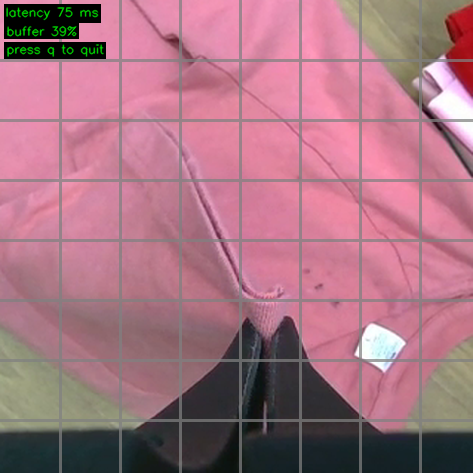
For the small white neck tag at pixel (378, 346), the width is 3 cm.
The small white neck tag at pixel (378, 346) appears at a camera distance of 39 cm.
